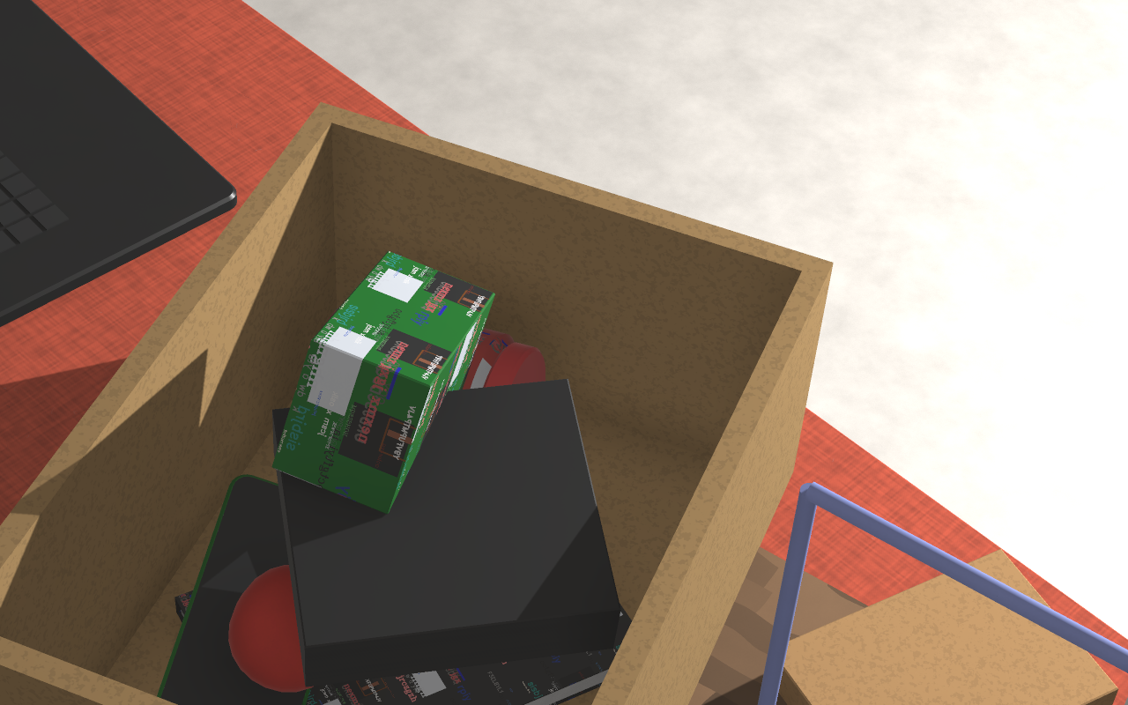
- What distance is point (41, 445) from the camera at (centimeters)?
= 132
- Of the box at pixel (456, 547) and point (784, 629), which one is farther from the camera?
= box at pixel (456, 547)
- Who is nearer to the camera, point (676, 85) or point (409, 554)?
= point (409, 554)
